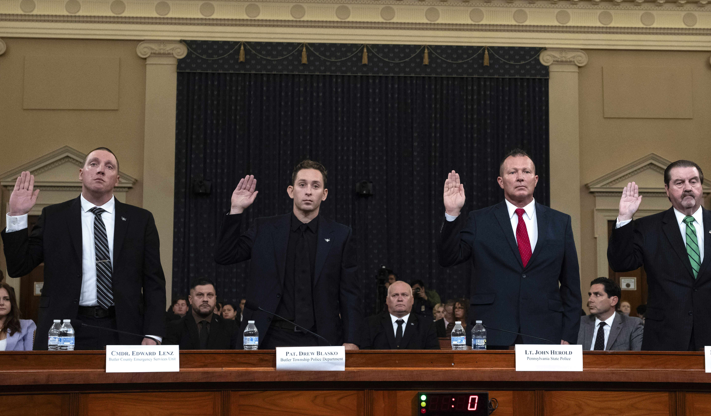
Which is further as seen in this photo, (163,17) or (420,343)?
(163,17)

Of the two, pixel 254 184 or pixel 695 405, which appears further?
pixel 254 184

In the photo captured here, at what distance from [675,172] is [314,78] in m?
8.32

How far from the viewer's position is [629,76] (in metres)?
11.3

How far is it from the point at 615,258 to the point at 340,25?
328 inches

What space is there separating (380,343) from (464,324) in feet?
7.96

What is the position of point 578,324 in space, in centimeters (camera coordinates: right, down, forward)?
(91, 48, 330)

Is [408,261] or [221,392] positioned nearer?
[221,392]

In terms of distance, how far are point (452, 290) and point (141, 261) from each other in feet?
25.7

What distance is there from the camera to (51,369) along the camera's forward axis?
263 cm

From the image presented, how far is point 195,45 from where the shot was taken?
11.1 meters

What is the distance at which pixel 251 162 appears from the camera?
36.8 ft

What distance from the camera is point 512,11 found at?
1126cm

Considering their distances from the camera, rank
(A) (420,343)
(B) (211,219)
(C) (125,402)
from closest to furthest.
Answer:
(C) (125,402) → (A) (420,343) → (B) (211,219)

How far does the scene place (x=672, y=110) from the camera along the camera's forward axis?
11278 millimetres

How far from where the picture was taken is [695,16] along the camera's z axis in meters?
11.3

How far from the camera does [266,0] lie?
1115 cm

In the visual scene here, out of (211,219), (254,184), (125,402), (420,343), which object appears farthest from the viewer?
(211,219)

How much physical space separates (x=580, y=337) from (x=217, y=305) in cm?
432

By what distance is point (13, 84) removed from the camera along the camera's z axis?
11044 mm

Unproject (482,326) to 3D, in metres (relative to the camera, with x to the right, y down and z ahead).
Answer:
(0.49, 0.46, 3.14)

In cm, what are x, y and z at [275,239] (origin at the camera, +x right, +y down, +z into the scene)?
(-34, 14, 348)

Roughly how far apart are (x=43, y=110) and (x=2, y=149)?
751mm
